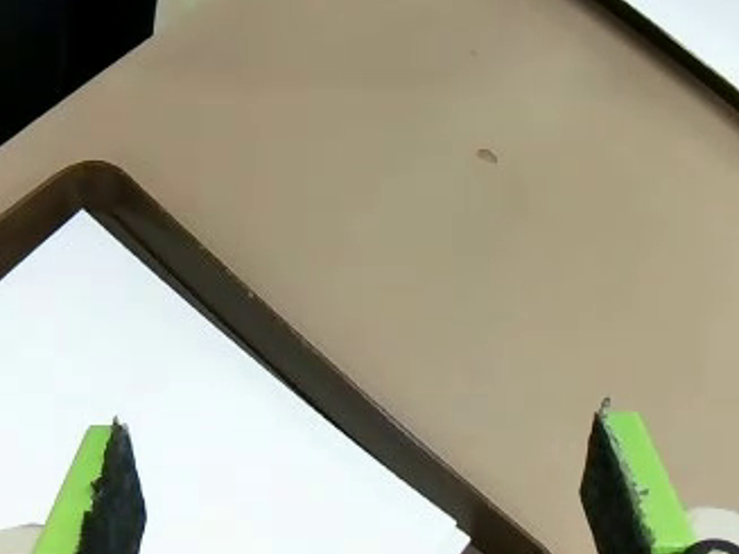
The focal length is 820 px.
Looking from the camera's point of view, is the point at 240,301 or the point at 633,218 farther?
the point at 633,218

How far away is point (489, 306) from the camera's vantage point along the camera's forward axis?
537 mm

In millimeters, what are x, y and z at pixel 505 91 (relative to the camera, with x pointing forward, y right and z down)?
(620, 107, -143)

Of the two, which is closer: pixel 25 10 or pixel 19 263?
pixel 19 263

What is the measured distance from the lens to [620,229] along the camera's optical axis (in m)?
0.590

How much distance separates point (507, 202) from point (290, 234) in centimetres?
16.0

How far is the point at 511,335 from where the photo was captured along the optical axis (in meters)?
0.532

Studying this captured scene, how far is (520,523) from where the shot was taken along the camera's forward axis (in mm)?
479

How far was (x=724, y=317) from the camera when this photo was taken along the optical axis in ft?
1.907

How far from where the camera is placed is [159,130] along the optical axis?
0.532m

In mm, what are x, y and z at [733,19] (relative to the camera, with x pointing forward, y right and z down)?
(674, 338, -229)

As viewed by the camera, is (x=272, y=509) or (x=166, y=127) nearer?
(x=272, y=509)

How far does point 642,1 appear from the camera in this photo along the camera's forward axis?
2.281ft

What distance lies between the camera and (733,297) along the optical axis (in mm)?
591

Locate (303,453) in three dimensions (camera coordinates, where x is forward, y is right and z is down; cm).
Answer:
(46.1, -3.7, 10.2)

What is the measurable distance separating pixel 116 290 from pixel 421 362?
192mm

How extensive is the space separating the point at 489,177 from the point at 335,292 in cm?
15.0

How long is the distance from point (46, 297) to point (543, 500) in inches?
12.81

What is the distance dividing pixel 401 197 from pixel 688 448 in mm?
265

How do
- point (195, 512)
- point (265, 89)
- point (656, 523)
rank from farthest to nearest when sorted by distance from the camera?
point (265, 89)
point (195, 512)
point (656, 523)

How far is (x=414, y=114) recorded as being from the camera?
59.0 cm

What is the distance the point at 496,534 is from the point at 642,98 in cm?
39.2

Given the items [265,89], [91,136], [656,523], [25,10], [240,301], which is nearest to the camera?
[656,523]
